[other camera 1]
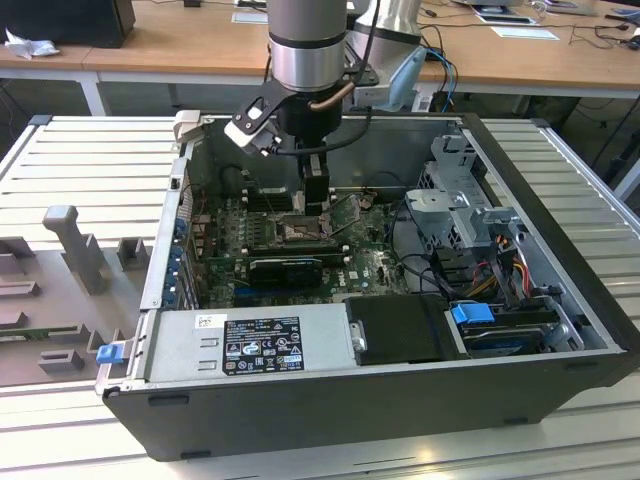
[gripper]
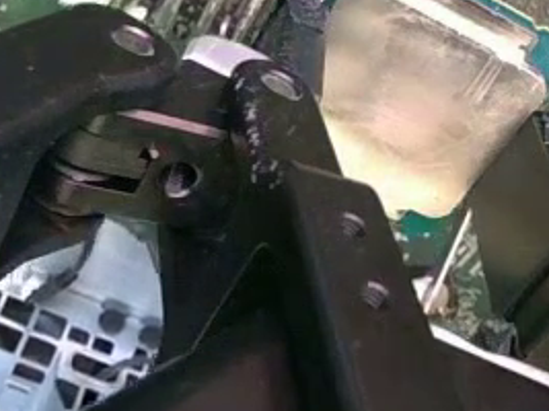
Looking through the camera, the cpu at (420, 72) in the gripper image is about 5.5 inches away.
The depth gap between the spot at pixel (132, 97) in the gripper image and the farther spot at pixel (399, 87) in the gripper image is 1.7 inches.
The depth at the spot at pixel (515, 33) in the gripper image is 5.4 inches.
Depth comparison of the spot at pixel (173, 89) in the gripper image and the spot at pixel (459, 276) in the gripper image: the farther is the spot at pixel (459, 276) in the gripper image.
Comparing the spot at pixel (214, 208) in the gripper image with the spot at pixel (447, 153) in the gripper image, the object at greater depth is the spot at pixel (447, 153) in the gripper image.
